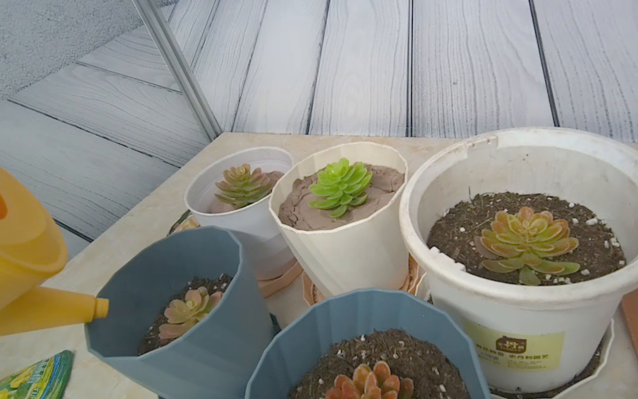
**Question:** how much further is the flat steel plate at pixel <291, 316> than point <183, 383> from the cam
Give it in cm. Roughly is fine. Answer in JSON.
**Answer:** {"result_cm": null}

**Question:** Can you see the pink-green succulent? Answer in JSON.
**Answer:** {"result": true}

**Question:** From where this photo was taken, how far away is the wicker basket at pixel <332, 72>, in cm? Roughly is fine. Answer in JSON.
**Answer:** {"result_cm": null}

